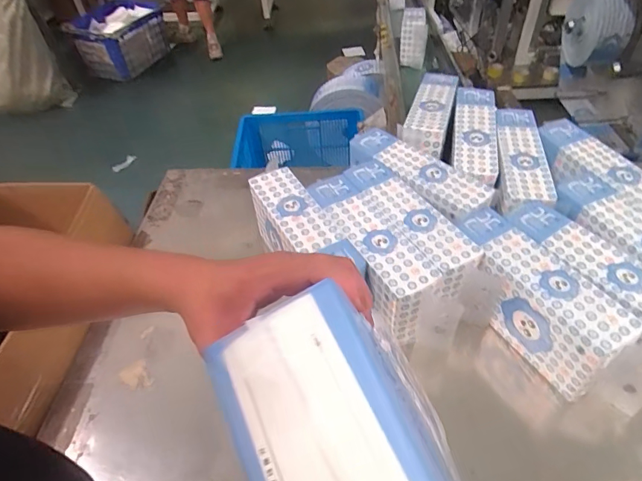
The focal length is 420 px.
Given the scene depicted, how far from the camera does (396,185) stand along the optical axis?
0.82 metres

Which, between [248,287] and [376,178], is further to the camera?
[376,178]

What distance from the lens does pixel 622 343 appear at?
1.871ft

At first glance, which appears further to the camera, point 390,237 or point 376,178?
point 376,178

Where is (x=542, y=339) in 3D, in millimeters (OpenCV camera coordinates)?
(352, 157, 655)

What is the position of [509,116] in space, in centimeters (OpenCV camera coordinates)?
(43.9, -28.8, 96.8)

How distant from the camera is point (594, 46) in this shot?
2184 mm

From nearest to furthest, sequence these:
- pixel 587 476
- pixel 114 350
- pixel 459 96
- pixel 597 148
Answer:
pixel 587 476 → pixel 114 350 → pixel 597 148 → pixel 459 96

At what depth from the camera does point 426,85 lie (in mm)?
1079

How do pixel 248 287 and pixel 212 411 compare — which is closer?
pixel 248 287

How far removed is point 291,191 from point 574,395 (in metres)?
0.60

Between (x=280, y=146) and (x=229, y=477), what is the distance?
1.60m

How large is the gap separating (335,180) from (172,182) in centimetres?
49.4

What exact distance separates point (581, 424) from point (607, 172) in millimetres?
484

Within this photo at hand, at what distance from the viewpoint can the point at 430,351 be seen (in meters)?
0.76

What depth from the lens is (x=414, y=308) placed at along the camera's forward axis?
67.2cm

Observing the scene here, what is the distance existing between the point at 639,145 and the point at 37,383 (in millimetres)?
2178

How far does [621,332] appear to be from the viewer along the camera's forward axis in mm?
576

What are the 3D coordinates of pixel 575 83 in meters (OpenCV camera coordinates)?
(1.440, -0.889, 2.343)

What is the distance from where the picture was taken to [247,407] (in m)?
0.22

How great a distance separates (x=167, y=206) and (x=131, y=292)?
756mm

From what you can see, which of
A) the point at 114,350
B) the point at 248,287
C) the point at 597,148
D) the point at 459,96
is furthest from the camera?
the point at 459,96

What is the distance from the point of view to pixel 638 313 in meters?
0.60
